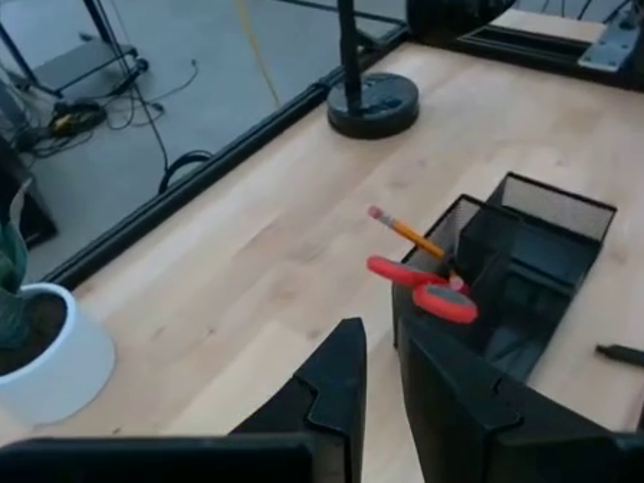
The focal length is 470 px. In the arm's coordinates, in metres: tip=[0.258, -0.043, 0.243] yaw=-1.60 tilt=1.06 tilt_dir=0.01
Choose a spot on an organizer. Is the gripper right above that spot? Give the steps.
Organizer: at (541, 217)
Spot straight below the gripper: below the picture
Error right in the picture ≈ 0.179 m
Error up in the picture ≈ 0.271 m
Picture right, in the arm's axes = (cos(yaw), sin(yaw)) = (cos(-1.60), sin(-1.60)) = (-0.029, -1.000)
Picture up, in the arm's axes = (-sin(yaw), cos(yaw)) = (1.000, -0.029)
Move = error right × picture right + error up × picture up = 0.179 × (-0.029, -1.000) + 0.271 × (1.000, -0.029) = (0.266, -0.187) m
Goal = tip + move = (0.258, -0.043) + (0.266, -0.187) = (0.524, -0.230) m
Distance to move = √(0.266² + (-0.187)²) = 0.325 m
Lined up (within 0.02 m)? 0.325 ≥ 0.02, so no
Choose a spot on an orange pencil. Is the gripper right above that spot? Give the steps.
Orange pencil: at (423, 240)
Spot straight below the gripper: below the picture
Error right in the picture ≈ 0.043 m
Error up in the picture ≈ 0.169 m
Picture right, in the arm's axes = (cos(yaw), sin(yaw)) = (cos(-1.60), sin(-1.60)) = (-0.029, -1.000)
Picture up, in the arm's axes = (-sin(yaw), cos(yaw)) = (1.000, -0.029)
Move = error right × picture right + error up × picture up = 0.043 × (-0.029, -1.000) + 0.169 × (1.000, -0.029) = (0.168, -0.048) m
Goal = tip + move = (0.258, -0.043) + (0.168, -0.048) = (0.426, -0.091) m
Distance to move = √(0.168² + (-0.048)²) = 0.175 m
Lined up (within 0.02 m)? 0.175 ≥ 0.02, so no
